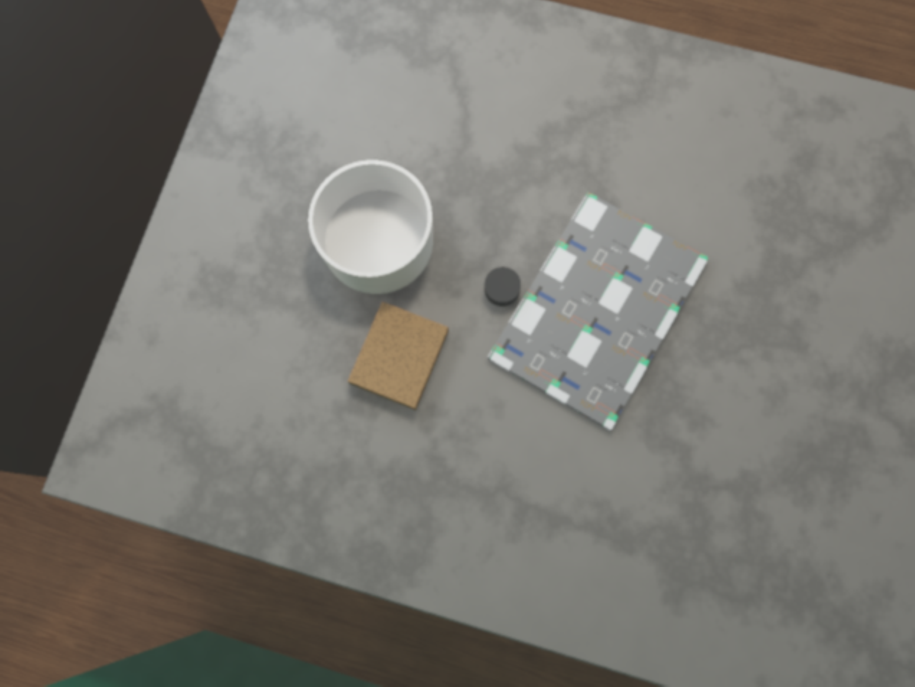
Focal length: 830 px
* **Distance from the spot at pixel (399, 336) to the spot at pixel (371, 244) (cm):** 12.2 cm
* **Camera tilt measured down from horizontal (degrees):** 77 degrees
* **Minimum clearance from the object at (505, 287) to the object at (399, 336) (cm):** 5.9 cm
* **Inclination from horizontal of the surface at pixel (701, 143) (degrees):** 0 degrees
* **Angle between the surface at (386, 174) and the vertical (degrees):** 1 degree
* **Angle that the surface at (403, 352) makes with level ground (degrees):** 0 degrees
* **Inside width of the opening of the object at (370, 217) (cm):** 12.8 cm
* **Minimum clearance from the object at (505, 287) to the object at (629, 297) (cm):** 0.7 cm
